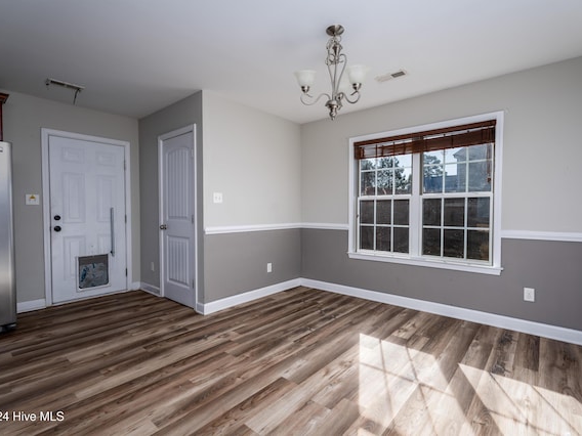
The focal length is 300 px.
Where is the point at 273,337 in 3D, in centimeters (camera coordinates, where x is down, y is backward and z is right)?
(112, -283, -17)

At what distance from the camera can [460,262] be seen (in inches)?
128

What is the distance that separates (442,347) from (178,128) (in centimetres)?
371

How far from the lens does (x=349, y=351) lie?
99.4 inches

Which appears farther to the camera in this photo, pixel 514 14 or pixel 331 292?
pixel 331 292

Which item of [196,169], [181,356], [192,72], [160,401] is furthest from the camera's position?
[196,169]

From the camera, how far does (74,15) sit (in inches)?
84.0

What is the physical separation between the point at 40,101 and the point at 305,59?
3295 millimetres

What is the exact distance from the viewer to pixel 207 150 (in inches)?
137

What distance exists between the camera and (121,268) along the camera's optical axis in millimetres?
4410

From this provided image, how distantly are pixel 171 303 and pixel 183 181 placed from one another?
156 cm

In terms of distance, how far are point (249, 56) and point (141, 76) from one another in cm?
119

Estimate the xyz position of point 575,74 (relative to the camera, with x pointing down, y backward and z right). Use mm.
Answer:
(-1266, -2575, 2501)

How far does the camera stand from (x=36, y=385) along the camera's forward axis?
82.9 inches

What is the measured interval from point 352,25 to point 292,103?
1690 millimetres

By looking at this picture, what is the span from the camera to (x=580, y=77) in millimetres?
2555

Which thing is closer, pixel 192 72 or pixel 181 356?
pixel 181 356

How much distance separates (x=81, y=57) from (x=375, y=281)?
12.8ft

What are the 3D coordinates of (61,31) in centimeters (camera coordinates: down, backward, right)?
(-140, -232, -172)

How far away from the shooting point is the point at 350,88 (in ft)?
10.9

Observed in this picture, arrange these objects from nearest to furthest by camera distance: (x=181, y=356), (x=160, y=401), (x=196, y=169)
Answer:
1. (x=160, y=401)
2. (x=181, y=356)
3. (x=196, y=169)

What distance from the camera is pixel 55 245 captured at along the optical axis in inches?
152

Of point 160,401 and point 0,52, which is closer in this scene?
point 160,401
